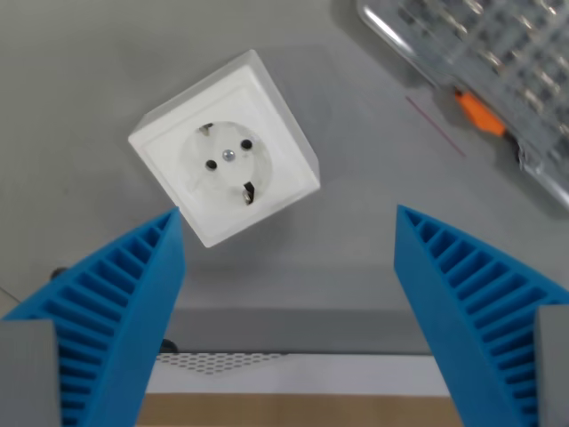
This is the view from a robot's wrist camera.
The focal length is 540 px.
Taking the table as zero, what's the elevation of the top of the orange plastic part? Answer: Approximately 0.019 m.
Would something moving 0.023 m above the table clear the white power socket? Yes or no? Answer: No.
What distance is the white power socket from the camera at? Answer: Approximately 0.244 m.
